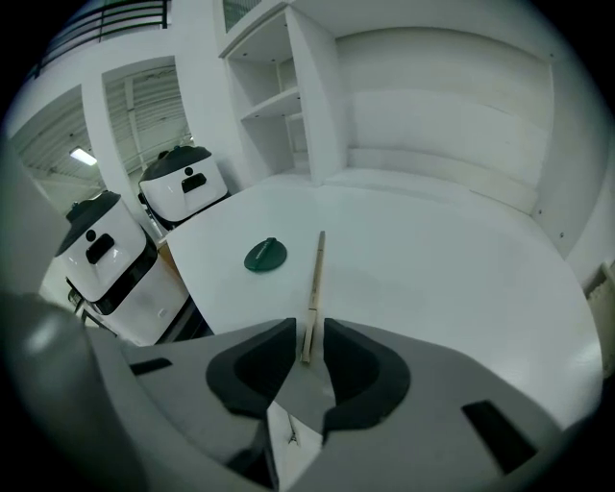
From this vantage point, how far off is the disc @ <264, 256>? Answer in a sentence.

The disc @ <264, 256> lies at roughly 17.0 cm from the camera.

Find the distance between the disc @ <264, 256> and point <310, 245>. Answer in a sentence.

Taking depth into account, the disc @ <264, 256> and point <310, 245> are 6.0 cm apart.

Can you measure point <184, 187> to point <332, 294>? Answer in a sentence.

A string stretched from point <184, 187> to point <332, 294> would measure 103.7 cm.

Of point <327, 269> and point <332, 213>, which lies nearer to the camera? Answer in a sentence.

From the camera's viewpoint, the closer of point <327, 269> and point <332, 213> is point <327, 269>.

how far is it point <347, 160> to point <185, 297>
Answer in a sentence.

A string stretched from point <347, 160> to point <185, 297> would measure 119.7 cm.

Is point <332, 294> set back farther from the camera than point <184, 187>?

Nope

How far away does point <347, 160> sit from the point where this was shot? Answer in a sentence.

Point <347, 160> lies at roughly 48.2 cm from the camera.

